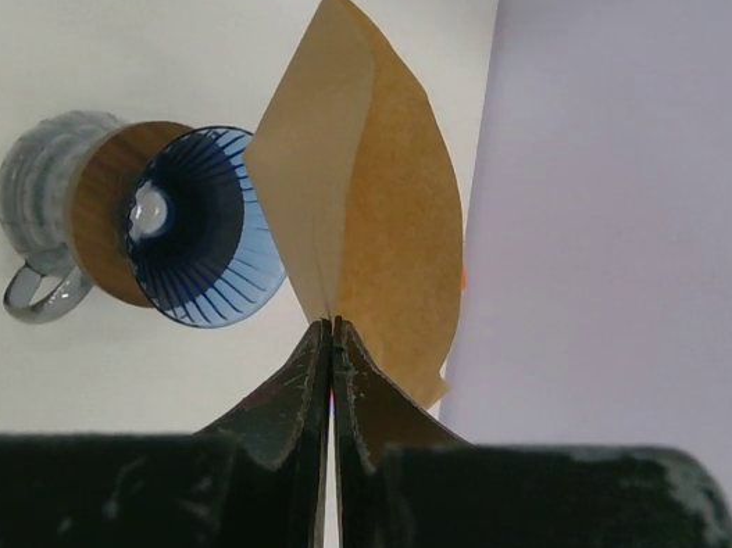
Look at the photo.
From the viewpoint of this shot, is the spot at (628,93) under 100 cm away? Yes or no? yes
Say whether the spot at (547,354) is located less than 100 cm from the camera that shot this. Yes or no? yes
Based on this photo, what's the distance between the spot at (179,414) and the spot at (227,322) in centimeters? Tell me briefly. approx 21.3 cm
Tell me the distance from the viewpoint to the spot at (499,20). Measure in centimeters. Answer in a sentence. I'd estimate 68.1 cm.
